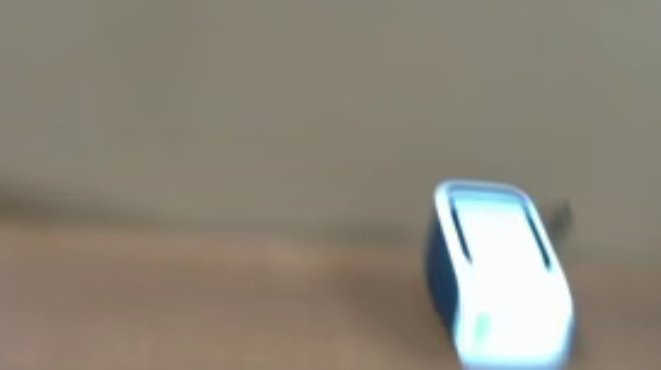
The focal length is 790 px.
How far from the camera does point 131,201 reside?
2.256 feet

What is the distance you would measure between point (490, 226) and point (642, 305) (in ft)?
0.637

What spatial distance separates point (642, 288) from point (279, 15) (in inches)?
16.61

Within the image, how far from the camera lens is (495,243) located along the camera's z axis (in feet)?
1.994

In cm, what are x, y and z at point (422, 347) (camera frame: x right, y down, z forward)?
(6.9, 11.9, 60.2)

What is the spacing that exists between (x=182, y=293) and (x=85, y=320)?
0.077 m

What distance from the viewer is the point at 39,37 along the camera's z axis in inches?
24.18

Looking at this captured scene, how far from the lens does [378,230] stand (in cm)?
73.3

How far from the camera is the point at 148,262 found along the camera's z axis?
648 millimetres

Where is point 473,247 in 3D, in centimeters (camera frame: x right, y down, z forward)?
(10.9, 4.6, 60.1)

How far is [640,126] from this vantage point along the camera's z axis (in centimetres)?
72.3

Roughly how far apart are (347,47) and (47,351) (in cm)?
32.1

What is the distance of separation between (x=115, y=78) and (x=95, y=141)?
0.189 feet

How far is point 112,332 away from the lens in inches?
22.12

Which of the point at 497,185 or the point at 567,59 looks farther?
the point at 497,185

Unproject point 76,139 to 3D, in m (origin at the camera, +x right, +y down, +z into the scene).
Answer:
(-0.209, -0.039, 0.656)

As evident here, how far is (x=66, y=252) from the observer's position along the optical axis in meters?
0.644

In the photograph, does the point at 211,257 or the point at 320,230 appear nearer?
the point at 211,257

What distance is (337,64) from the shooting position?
65.6cm

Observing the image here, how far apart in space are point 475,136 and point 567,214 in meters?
0.130

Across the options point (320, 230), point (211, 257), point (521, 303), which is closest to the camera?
point (521, 303)

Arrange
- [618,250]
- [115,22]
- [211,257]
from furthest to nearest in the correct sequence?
[618,250], [211,257], [115,22]

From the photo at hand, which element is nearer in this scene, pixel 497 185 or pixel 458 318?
pixel 458 318
